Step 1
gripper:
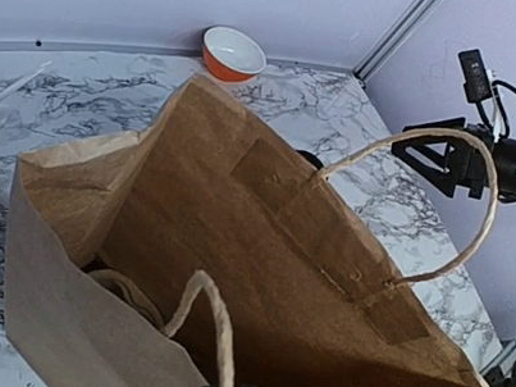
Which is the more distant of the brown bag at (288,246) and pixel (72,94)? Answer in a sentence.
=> Pixel (72,94) is more distant.
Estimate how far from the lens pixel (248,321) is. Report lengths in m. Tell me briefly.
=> Roughly 0.276 meters.
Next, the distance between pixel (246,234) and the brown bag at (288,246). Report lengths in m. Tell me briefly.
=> 0.027 meters or so.
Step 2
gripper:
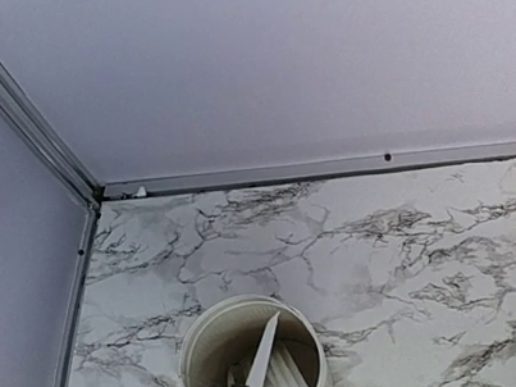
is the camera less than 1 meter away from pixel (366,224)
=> yep
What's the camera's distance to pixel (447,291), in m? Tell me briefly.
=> Approximately 0.431 meters.
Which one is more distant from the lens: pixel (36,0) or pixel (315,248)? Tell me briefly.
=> Looks like pixel (315,248).
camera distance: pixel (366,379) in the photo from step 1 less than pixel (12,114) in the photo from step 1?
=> yep
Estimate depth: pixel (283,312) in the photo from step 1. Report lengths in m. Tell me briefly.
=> Maybe 0.263 meters.
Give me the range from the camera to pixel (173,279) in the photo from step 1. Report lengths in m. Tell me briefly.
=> About 0.297 meters.
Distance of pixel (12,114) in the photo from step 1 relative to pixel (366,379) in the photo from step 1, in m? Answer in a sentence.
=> The distance is about 0.510 meters.
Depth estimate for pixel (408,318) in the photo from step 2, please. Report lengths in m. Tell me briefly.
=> Estimated at 0.426 meters.
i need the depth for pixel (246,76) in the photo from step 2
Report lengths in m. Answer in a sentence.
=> I'd say 0.454 meters.
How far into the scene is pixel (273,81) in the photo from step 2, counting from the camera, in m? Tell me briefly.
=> Depth: 0.457 meters.
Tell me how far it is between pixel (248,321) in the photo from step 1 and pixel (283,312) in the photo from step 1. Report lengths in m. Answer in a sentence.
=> It comes to 0.027 meters.
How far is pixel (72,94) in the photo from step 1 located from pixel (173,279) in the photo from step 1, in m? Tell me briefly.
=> Straight line: 0.392 meters.
